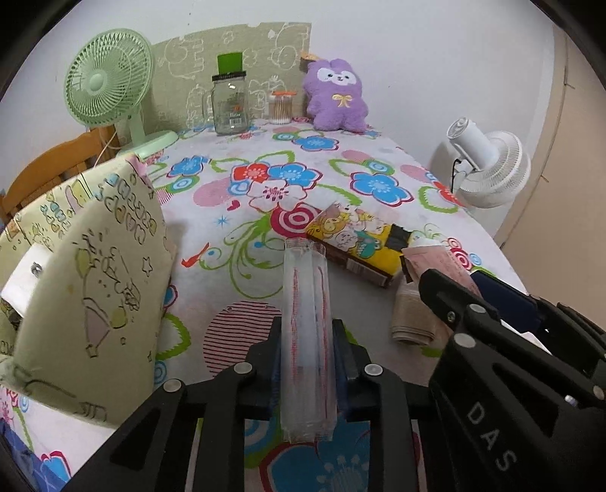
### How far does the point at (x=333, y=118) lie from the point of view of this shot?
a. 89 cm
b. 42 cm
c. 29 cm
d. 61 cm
b.

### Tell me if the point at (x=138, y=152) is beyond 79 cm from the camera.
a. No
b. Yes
a.

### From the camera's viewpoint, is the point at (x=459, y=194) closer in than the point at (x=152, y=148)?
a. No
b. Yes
a.

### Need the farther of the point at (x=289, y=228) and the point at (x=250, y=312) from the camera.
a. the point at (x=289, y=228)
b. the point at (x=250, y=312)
a.

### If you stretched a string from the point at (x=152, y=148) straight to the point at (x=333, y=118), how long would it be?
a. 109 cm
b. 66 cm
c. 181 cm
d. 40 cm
d.

